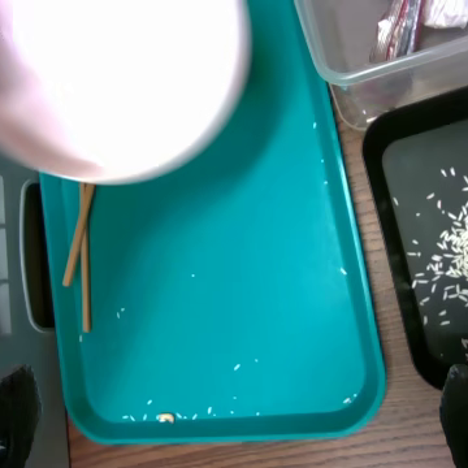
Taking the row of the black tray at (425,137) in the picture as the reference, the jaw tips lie below it.
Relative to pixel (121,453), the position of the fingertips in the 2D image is higher.
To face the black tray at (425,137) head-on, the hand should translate 13.5cm right and 0.7cm up.
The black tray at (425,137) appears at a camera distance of 30.5cm.
